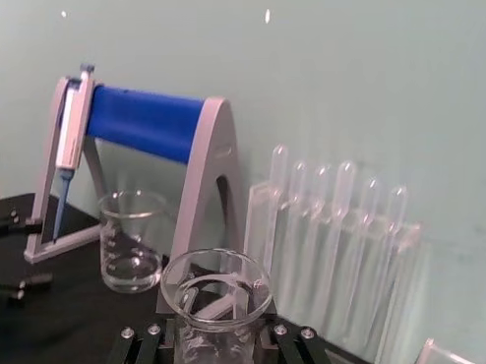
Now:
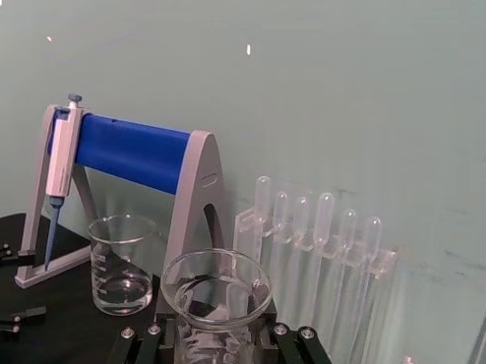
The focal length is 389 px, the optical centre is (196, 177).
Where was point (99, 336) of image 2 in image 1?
[107, 312]
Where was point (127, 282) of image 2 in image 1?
[136, 260]
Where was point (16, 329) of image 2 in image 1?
[20, 295]
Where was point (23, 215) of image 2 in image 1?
[33, 195]
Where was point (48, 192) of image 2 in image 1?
[58, 164]
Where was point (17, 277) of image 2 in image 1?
[26, 252]
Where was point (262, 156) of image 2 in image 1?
[278, 129]
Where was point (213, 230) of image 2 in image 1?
[226, 203]
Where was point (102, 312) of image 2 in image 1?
[110, 289]
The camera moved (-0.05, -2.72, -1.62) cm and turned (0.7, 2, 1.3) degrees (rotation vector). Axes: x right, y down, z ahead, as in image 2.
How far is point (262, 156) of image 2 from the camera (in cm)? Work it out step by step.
Same point in image 1: (278, 129)
Lens distortion: small
With the camera's turn undone = (278, 129) rotated by (-0.7, -2, -1.3) degrees = (263, 132)
Disparity in y = 132 - 156 = -24 px
Pixels from centre = 132 - 177 = -45 px
Depth = (focal length × move down - pixels from centre × move ahead) / disparity = (389 × (-2.72) - (-45) × (-1.62)) / (-24) = (-1058.08 - 72.9) / (-24) = -1130.98 / (-24) = 47.1 cm
